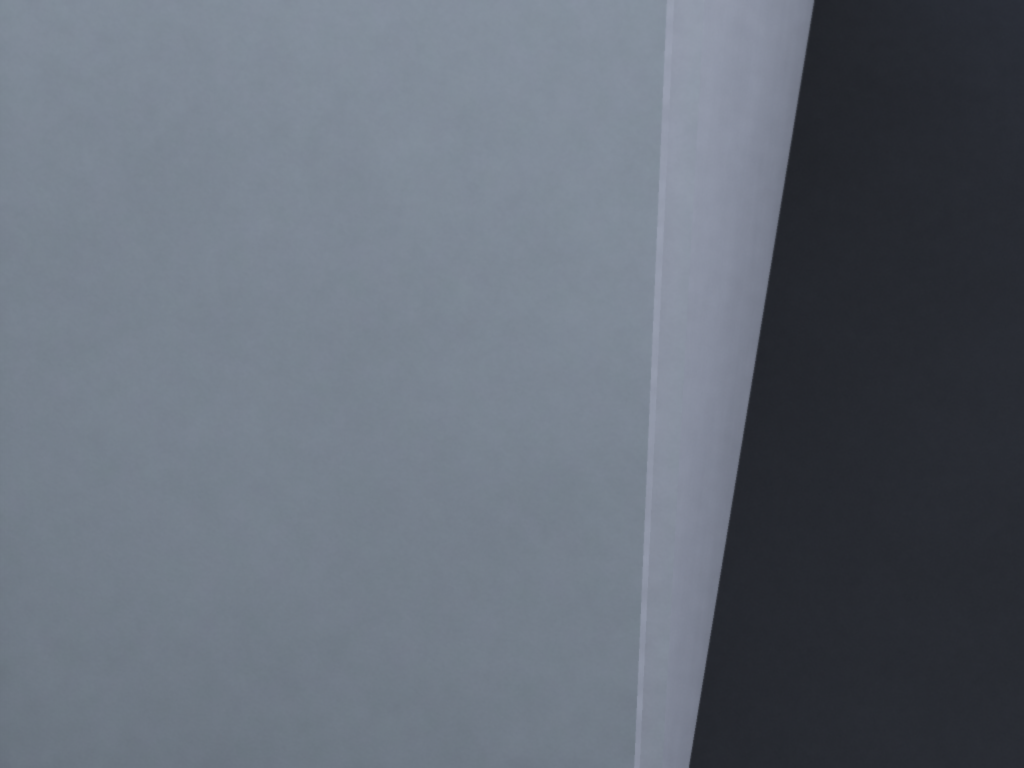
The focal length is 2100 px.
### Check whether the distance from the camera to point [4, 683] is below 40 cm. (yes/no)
Yes

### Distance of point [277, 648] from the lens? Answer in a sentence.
From the lens, point [277, 648] is about 31.3 cm away.

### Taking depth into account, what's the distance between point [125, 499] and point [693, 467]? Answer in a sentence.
The real-world distance between point [125, 499] and point [693, 467] is approximately 8.5 cm.

